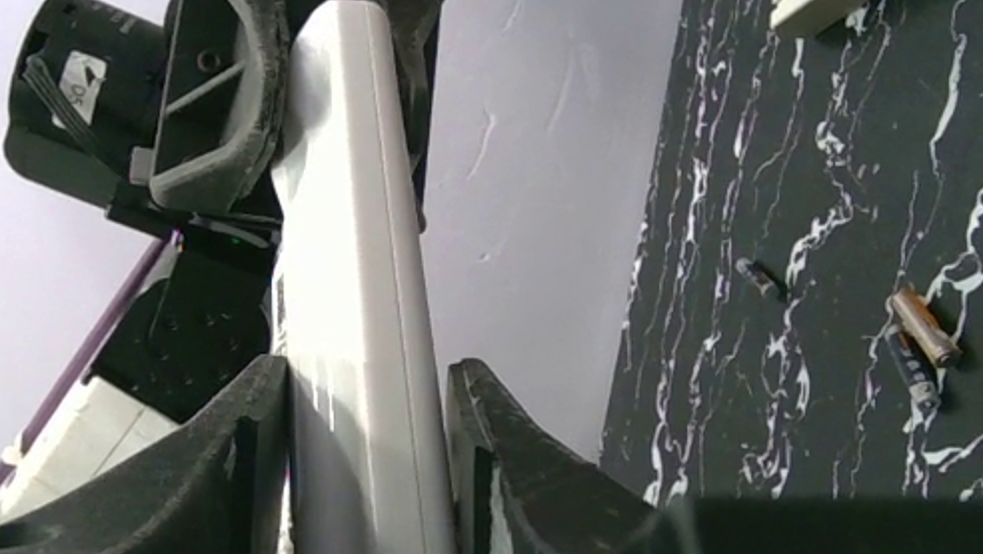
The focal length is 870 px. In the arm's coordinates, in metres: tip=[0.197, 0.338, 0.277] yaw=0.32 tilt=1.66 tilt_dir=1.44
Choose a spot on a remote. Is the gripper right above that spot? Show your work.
Remote: pixel (364, 289)
Going straight down, the gripper lands: right of the image
Gap right in the image ≈ 0.018 m, after correcting for the viewing angle (in raw pixels, the point is left of the landing spot)
Gap up in the image ≈ -0.004 m
Image right, in the arm's axes = (cos(yaw), sin(yaw)) = (cos(0.32), sin(0.32)) = (0.949, 0.315)
Image up, in the arm's axes = (-sin(yaw), cos(yaw)) = (-0.315, 0.949)
Move = gap right × image right + gap up × image up = 0.018 × (0.949, 0.315) + (-0.004) × (-0.315, 0.949) = (0.018, 0.002) m
Target = tip + move = (0.197, 0.338) + (0.018, 0.002) = (0.215, 0.340) m
Distance to move = √(0.018² + 0.002²) = 0.018 m
Lined up (within 0.02 m)? 0.018 < 0.02, so yes
